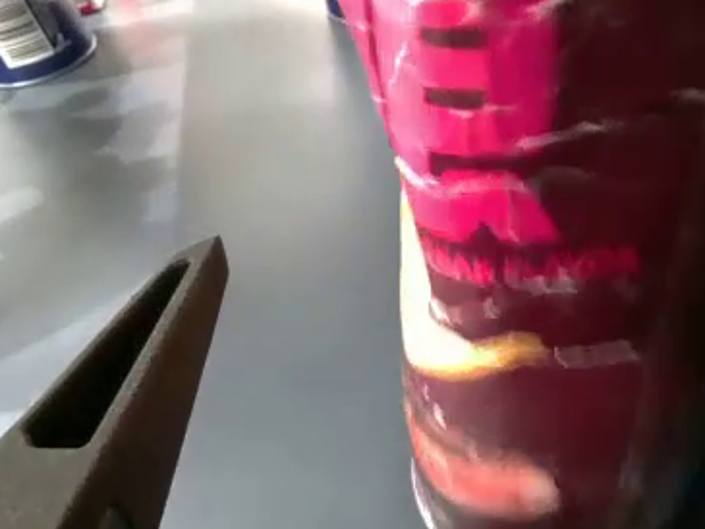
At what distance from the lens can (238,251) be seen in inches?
9.68

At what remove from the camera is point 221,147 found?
297 mm

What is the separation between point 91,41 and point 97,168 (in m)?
0.127

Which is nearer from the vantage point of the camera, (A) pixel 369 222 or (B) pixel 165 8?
(A) pixel 369 222

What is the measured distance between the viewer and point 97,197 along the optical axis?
287 millimetres

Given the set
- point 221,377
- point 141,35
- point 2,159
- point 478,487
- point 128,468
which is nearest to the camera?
point 128,468

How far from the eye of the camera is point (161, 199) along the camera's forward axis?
0.278 meters

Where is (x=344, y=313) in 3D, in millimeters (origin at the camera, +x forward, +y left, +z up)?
(213, 2, -17)

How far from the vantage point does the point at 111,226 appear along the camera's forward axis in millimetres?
271

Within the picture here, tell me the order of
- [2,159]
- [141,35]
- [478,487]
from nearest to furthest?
[478,487]
[2,159]
[141,35]

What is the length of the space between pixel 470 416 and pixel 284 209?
0.573 ft

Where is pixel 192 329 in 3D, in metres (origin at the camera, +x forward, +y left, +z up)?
(0.109, 0.026, -0.011)

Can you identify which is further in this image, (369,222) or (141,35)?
(141,35)

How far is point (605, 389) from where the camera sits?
0.276 ft

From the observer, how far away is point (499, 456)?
100mm

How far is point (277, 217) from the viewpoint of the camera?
0.839 feet

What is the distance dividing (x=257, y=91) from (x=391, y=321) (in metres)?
0.170

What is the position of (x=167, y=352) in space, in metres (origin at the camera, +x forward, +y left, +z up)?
(0.098, 0.027, -0.013)

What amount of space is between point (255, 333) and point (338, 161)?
92 millimetres

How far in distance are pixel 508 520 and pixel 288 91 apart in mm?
255

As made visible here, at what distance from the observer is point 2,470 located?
0.078 m

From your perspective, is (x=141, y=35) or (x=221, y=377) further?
(x=141, y=35)
